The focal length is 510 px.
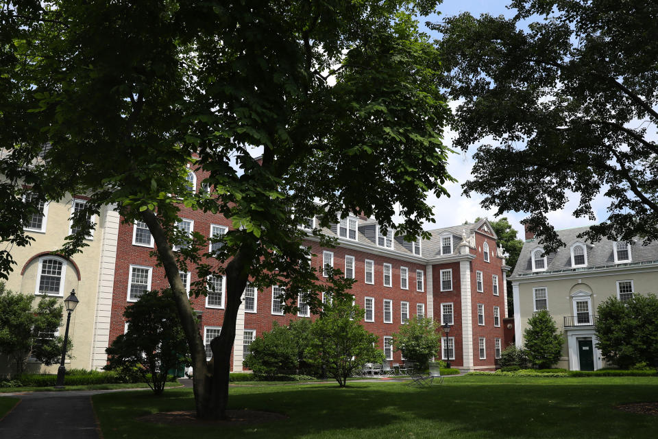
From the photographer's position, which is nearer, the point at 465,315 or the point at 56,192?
the point at 56,192

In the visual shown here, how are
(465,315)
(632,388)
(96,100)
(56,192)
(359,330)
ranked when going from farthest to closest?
1. (465,315)
2. (359,330)
3. (632,388)
4. (56,192)
5. (96,100)

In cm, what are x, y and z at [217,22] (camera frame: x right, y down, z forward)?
(-234, -414, 1081)

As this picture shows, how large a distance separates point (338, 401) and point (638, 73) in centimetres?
1221

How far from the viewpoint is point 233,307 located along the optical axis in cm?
1309

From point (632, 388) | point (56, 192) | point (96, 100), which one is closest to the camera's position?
point (96, 100)

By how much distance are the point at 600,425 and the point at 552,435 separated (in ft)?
5.29

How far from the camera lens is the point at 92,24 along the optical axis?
447 inches

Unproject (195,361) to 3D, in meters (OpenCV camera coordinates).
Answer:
(-3.37, 3.56, 12.95)

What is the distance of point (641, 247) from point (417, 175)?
36847 mm

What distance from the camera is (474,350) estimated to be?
47656mm

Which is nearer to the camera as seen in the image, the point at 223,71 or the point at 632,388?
the point at 223,71

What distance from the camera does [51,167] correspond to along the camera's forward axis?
48.5 feet

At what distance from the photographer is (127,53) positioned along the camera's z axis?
1095 centimetres

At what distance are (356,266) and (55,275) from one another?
23.5 meters

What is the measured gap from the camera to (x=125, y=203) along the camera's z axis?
897 centimetres

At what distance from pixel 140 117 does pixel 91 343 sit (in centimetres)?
1737

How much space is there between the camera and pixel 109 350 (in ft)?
61.4

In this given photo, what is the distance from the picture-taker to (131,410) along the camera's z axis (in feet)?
46.0

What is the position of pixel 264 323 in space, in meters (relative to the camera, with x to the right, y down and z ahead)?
(-4.40, 7.06, 35.00)

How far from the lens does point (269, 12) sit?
38.1 feet

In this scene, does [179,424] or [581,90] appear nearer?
[179,424]

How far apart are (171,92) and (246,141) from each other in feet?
14.1
